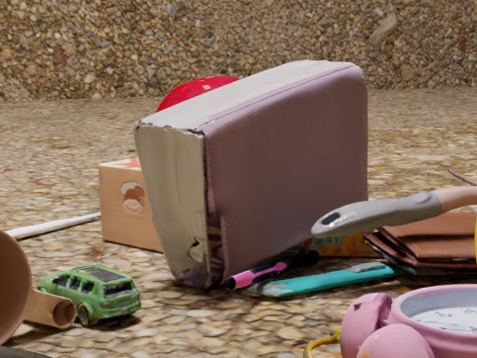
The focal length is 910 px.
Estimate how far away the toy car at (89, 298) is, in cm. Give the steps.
Edge pixels: (37, 286), (140, 306)
Real size parallel to the image plane ≈ 7.7 cm
Size in pixels = √((140 - 37)² + (306 - 286)²) = 105 px
Distance from the camera = focal length · real size / size in pixels = 910 · 7.7 / 105 = 66.7 cm
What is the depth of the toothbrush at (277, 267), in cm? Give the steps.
Edge pixels: (223, 284), (317, 251)
Real size parallel to the image plane ≈ 8.0 cm
Size in pixels = √((317 - 223)² + (284 - 251)²) = 100 px
Distance from the camera = focal length · real size / size in pixels = 910 · 8.0 / 100 = 72.8 cm
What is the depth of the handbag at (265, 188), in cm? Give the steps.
Edge pixels: (151, 212), (368, 130)
Real size parallel to the image plane ≈ 19.4 cm
Size in pixels = √((368 - 151)² + (212 - 130)²) = 232 px
Distance from the camera = focal length · real size / size in pixels = 910 · 19.4 / 232 = 76.1 cm
